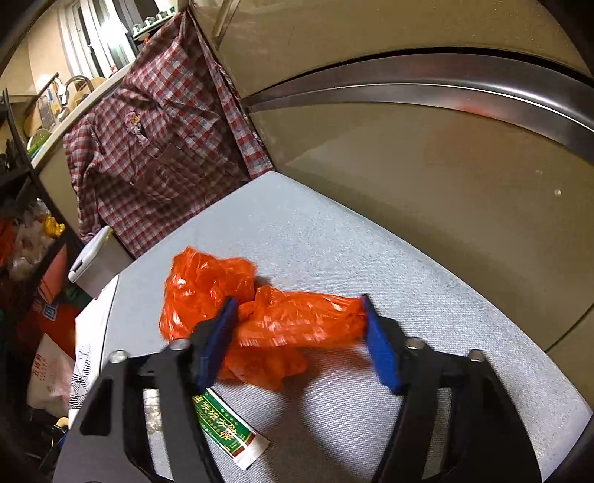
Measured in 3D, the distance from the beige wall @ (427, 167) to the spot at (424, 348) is 115 mm.
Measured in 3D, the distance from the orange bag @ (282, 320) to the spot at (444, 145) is 133 mm.
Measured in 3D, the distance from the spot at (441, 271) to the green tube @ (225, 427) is 187 mm.
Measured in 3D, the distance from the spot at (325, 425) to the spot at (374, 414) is 29 mm.
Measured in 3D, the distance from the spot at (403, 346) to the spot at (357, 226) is 150 mm.
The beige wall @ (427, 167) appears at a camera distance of 129 mm.
